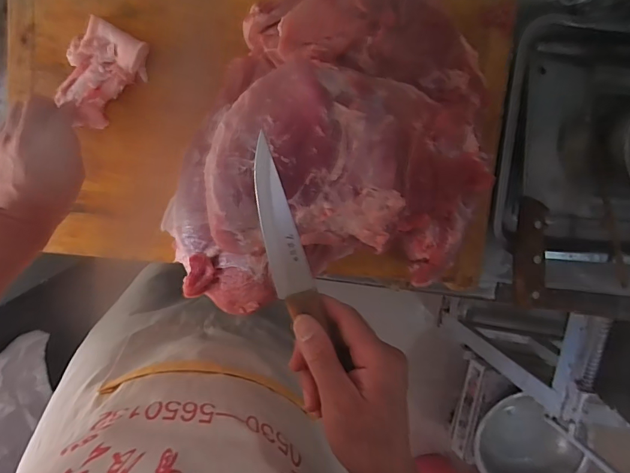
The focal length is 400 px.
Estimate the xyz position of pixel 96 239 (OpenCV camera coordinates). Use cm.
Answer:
(-26.8, 0.3, 46.0)

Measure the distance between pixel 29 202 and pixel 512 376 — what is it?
4.164 feet

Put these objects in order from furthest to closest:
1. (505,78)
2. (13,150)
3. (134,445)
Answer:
(505,78)
(13,150)
(134,445)

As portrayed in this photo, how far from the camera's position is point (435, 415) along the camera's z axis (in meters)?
1.719

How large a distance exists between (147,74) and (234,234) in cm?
23.9

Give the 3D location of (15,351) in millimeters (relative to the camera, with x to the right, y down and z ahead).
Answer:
(-650, 248, 813)

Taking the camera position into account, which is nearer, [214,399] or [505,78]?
[214,399]

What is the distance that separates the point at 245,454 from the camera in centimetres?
33.0

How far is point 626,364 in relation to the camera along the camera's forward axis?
0.915 m

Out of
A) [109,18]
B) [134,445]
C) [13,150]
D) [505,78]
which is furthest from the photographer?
[505,78]

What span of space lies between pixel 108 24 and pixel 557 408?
1223 mm

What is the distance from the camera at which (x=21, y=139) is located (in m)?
0.333

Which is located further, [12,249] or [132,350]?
[132,350]

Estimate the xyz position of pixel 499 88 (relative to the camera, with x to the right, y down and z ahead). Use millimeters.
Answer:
(214, -176, 484)

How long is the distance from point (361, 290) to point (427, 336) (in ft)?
0.996

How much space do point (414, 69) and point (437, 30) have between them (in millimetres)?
49

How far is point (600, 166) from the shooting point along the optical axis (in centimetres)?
54.4

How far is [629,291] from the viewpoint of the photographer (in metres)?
0.558

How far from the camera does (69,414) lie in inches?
16.35

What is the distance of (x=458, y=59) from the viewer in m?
0.435

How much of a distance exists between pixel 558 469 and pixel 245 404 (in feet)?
4.983

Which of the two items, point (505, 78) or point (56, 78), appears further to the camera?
point (505, 78)

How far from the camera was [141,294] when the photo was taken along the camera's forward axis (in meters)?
0.696
